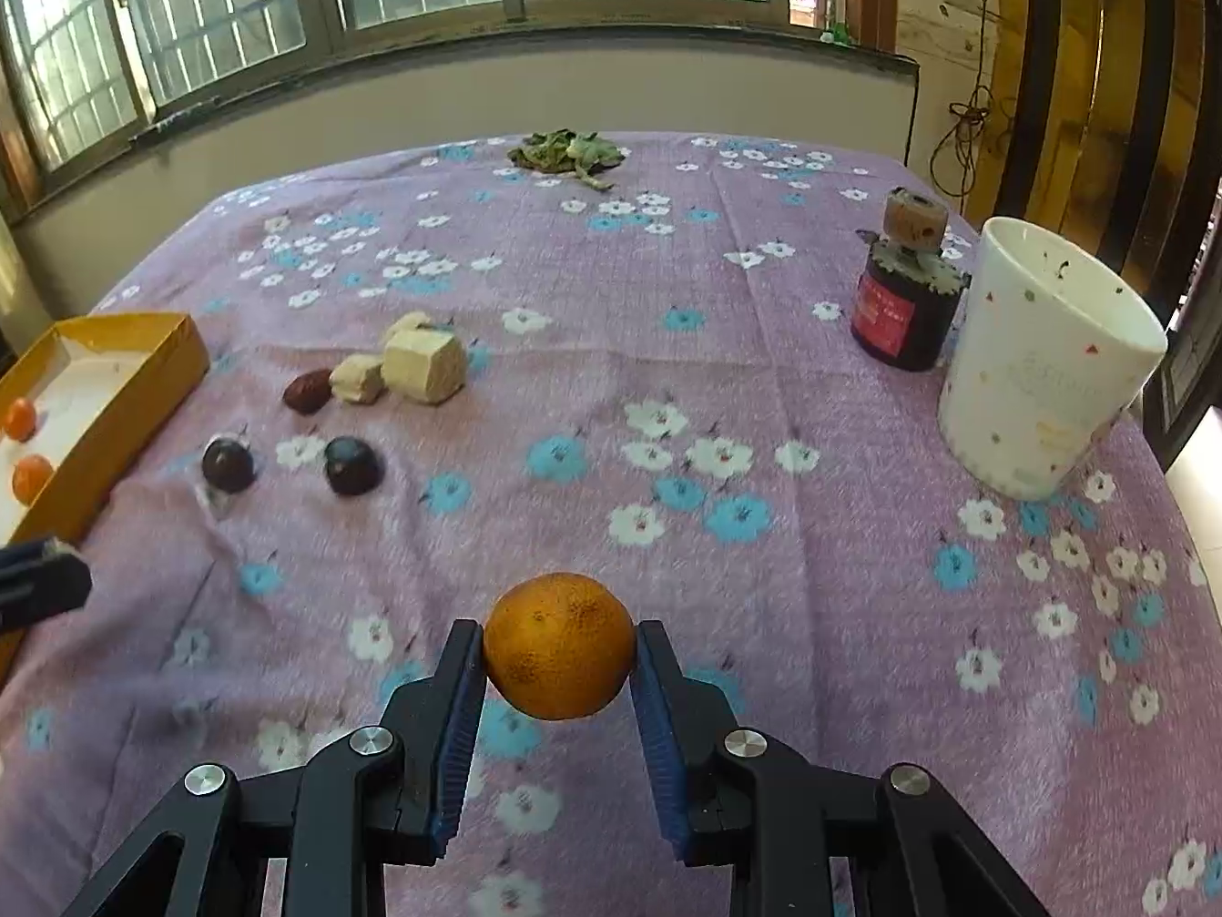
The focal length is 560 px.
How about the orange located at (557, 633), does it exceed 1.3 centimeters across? yes
